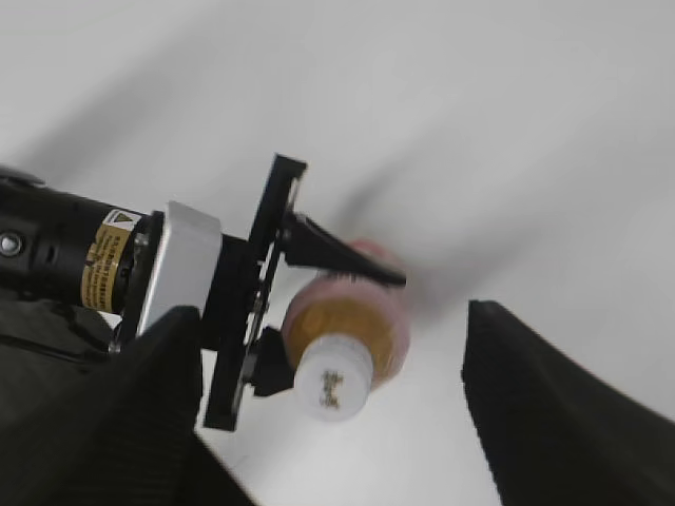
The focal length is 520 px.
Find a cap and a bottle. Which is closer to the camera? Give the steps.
Cap: at (333, 378), depth ≈ 21.4 cm
Bottle: at (353, 316), depth ≈ 26.0 cm
Depths: 21.4 < 26.0
Closer to the camera: cap
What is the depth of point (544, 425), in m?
0.082
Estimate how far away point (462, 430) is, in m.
0.393
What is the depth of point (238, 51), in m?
0.495
